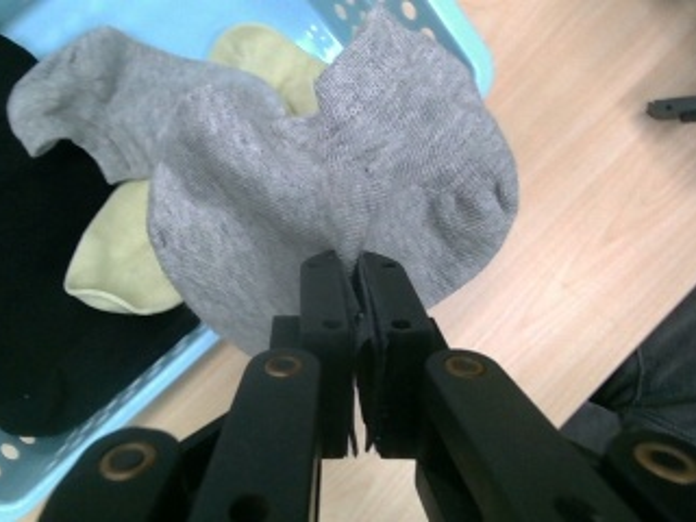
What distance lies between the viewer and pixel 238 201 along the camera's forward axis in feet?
0.428

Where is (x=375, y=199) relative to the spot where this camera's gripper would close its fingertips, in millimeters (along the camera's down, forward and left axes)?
(-24, 16, -9)

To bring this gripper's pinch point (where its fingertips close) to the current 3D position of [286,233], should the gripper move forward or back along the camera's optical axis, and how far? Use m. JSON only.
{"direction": "forward", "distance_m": 0.018}

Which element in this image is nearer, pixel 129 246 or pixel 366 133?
pixel 366 133

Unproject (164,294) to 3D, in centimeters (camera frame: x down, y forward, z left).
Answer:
(1.8, 24.4, 9.8)

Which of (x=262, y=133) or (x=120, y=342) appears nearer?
(x=262, y=133)

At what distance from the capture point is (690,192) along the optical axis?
13.80 inches

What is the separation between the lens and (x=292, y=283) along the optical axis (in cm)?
14.6

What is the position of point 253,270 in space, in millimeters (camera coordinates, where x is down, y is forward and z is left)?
(3, 144, 29)

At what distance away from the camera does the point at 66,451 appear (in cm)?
21.2

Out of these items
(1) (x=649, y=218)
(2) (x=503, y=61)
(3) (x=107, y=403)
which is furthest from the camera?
(1) (x=649, y=218)

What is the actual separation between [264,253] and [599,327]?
28.1cm

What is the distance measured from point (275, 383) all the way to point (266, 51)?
0.245 metres

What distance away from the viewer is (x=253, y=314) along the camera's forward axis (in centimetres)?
15.2

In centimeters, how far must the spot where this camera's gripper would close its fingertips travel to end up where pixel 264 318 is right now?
4.8

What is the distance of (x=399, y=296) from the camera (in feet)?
0.302

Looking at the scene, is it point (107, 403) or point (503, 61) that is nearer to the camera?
point (107, 403)

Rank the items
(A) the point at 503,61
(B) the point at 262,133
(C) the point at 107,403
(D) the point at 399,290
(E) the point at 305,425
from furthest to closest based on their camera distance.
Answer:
(A) the point at 503,61 > (C) the point at 107,403 > (B) the point at 262,133 > (D) the point at 399,290 > (E) the point at 305,425

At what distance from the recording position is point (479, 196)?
0.139 m

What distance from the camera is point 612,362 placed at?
0.340 m

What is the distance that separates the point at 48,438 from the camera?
225mm

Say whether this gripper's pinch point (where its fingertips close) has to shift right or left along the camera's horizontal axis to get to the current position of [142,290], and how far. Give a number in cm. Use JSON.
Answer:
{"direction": "left", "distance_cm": 11.0}

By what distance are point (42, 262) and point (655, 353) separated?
0.535m

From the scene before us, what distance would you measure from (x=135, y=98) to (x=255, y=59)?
7.0 cm

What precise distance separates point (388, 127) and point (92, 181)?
0.628 ft

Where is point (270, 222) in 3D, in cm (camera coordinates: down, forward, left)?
(-1.1, 13.1, 2.2)
